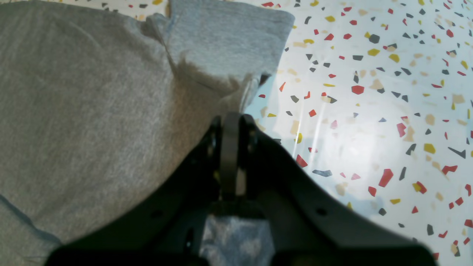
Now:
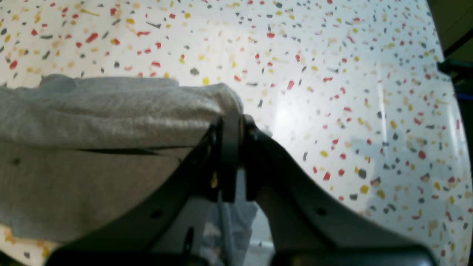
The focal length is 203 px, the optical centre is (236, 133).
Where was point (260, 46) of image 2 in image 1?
[339, 111]
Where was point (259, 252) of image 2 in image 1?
out of view
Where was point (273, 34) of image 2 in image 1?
[360, 91]
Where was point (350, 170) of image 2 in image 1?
out of view
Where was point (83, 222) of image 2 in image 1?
out of view
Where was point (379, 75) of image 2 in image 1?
out of view
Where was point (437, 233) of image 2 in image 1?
out of view
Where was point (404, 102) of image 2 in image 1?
out of view
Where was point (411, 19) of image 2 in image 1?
out of view
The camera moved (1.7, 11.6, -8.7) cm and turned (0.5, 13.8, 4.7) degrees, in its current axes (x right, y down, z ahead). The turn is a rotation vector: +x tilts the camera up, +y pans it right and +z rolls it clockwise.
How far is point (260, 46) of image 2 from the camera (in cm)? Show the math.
Same point in image 1: (339, 111)
Lens distortion: small
With the camera's turn undone = (339, 111) rotated by (-0.5, -13.8, -4.7) degrees = (281, 109)
Disparity in y = 109 - 46 = 63 px
Pixels from centre = 109 - 133 = -24 px
Depth = (focal length * move down - pixels from centre * move ahead) / disparity = (203 * 11.6 - (-24) * (-8.7)) / 63 = (2354.8 - 208.8) / 63 = 2146 / 63 = 34.1 cm
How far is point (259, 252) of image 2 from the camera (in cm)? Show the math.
Same point in image 1: out of view, so can't triangulate
Depth by eye: about 23.6 cm
